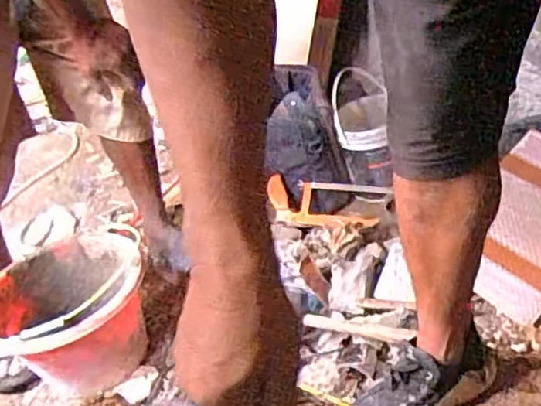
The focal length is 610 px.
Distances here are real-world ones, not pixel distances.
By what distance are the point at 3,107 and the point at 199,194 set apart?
0.979m

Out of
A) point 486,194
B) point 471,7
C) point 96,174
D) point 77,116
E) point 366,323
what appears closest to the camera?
point 471,7

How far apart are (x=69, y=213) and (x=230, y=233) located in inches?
57.12

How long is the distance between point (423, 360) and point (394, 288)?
309 mm

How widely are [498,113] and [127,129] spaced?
0.805 metres

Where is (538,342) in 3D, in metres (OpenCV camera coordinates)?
(0.461, 0.240, 1.003)

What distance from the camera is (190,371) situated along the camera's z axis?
1.343 ft

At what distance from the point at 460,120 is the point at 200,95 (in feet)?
1.146

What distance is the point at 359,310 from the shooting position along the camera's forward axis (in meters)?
1.064

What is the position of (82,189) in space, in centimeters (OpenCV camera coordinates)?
(-53.8, -3.7, 185.1)

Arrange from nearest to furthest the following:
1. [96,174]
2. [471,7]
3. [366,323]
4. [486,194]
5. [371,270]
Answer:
[471,7], [486,194], [366,323], [371,270], [96,174]

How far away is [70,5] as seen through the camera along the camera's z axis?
1.151 meters

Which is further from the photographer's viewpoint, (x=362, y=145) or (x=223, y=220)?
(x=362, y=145)

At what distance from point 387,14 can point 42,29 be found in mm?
851

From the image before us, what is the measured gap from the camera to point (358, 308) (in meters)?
1.064

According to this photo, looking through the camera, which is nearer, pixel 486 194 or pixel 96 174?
pixel 486 194

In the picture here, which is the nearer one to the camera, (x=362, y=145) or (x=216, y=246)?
(x=216, y=246)

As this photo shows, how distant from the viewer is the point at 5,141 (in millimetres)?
1254

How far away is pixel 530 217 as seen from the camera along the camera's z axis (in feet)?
3.909

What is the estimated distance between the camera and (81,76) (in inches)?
46.76

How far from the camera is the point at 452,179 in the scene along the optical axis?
0.684 meters

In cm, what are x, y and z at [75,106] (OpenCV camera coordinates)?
(-38.2, -19.0, 127.6)

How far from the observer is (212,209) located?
0.390 meters
